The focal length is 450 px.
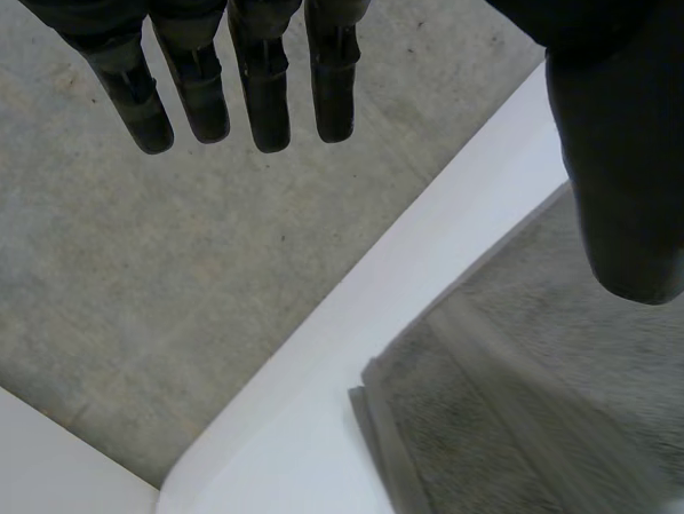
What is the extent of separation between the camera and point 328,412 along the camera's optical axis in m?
0.384

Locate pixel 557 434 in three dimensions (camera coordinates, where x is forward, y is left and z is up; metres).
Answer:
(0.193, -0.095, -0.078)

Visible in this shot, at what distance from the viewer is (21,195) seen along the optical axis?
52.0 cm

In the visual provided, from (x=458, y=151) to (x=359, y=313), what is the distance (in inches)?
12.33

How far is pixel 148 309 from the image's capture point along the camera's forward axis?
57.0cm

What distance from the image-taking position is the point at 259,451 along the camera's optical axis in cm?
43.0

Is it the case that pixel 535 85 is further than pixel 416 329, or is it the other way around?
pixel 535 85

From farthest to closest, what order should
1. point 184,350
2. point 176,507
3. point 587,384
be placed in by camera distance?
point 184,350 → point 176,507 → point 587,384

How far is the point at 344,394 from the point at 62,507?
11.93 inches

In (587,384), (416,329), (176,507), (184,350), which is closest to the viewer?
(587,384)

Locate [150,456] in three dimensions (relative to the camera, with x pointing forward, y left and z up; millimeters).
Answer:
(588, 255, -265)

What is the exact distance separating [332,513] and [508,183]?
0.339 m

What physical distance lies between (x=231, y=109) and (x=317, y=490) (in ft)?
1.486

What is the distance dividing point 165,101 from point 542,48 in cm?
55.5

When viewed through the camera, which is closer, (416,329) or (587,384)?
(587,384)

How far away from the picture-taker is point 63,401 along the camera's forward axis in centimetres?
55.4

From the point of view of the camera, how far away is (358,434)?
328 mm

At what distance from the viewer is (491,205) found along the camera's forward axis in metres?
0.442

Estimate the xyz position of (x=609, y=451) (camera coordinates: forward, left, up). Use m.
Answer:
(0.172, -0.105, -0.076)

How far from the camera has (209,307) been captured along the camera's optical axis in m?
0.590

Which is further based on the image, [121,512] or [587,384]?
[121,512]

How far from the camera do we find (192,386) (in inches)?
23.38

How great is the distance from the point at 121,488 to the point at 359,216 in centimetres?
45.1
